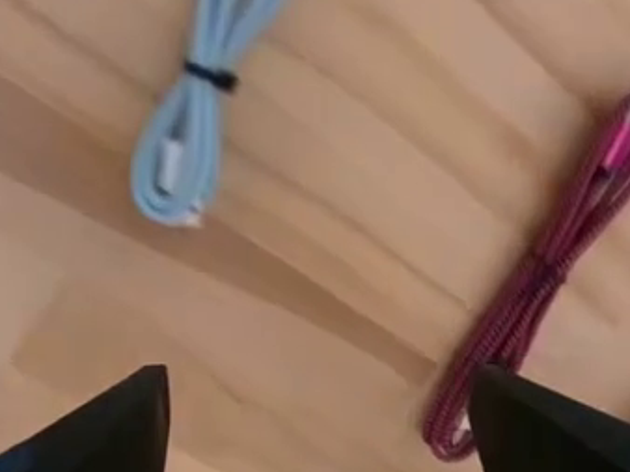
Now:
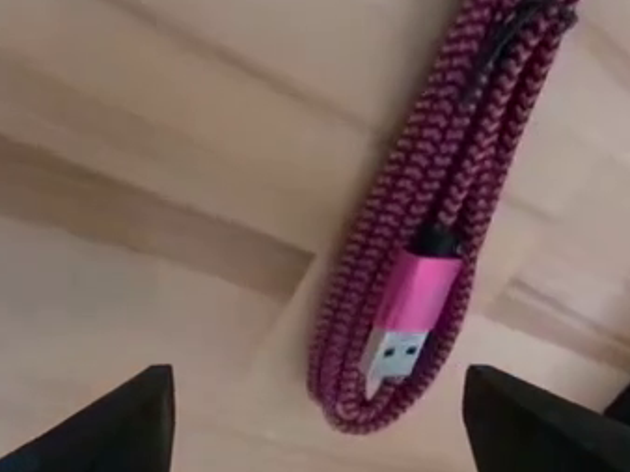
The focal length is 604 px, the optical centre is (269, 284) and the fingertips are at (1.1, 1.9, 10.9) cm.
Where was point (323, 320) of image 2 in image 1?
[438, 396]
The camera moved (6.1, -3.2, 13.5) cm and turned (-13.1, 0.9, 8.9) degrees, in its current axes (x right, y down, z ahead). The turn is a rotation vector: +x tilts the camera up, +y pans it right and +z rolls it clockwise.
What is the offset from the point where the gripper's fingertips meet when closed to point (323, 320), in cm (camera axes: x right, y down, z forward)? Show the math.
Same point in image 1: (438, 396)
Lens distortion: small
Without the rotation = (438, 396) rotated by (13.1, -0.9, -8.9) degrees = (430, 231)
Disparity in x = 430 - 323 = 107 px
Pixels from centre = 430 - 269 = 161 px
Depth = (focal length * move right - pixels from centre * move ahead) / disparity = (604 * 6.1 - 161 * 13.5) / 107 = (3684.4 - 2173.5) / 107 = 1510.9 / 107 = 14.1 cm
Right of the camera = (x - centre x) * depth / focal length = (323 - 269) * 14.1 / 604 = 1.3 cm
Down from the camera = (y - centre y) * depth / focal length = (320 - 284) * 14.1 / 604 = 0.8 cm
From the fingertips = (right, down, depth) - fingertips = (1.3, 0.8, 14.1) - (1.1, 1.9, 10.9) = (0.2, -1.1, 3.2) cm
Is that point where the fingertips would close? no
